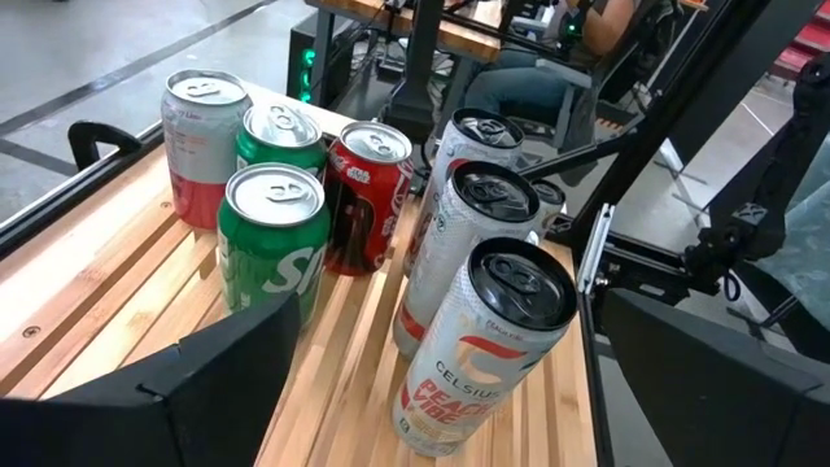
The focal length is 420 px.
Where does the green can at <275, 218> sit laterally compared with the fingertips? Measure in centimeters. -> Left: 8.8 cm
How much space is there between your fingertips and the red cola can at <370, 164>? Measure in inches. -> 8.0 in
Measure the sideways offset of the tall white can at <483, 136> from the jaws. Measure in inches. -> Right: 1.4 in
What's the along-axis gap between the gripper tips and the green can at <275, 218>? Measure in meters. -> 0.122 m
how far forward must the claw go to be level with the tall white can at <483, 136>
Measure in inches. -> 7.9 in
